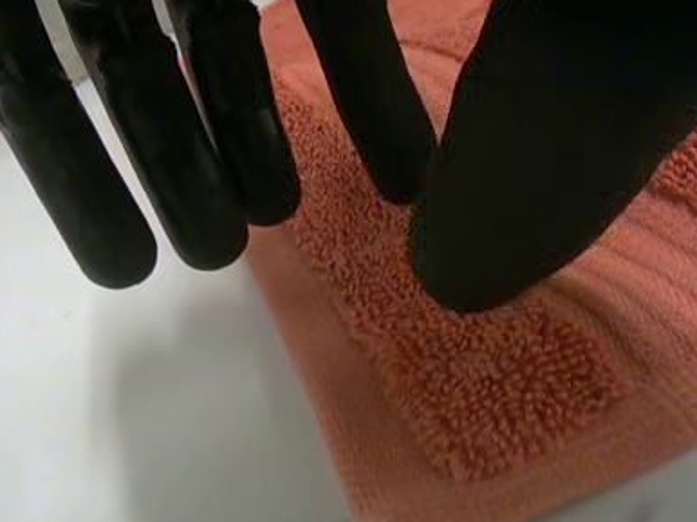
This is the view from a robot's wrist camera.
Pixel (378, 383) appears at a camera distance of 13 centimeters.
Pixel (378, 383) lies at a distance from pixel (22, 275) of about 18 centimeters.
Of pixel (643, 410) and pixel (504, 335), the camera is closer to pixel (643, 410).
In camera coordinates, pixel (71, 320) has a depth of 21 centimeters.
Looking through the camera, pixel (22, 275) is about 26 centimeters away.
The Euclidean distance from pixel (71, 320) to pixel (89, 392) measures 5 centimeters.
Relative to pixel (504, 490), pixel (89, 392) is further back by 7 centimeters.
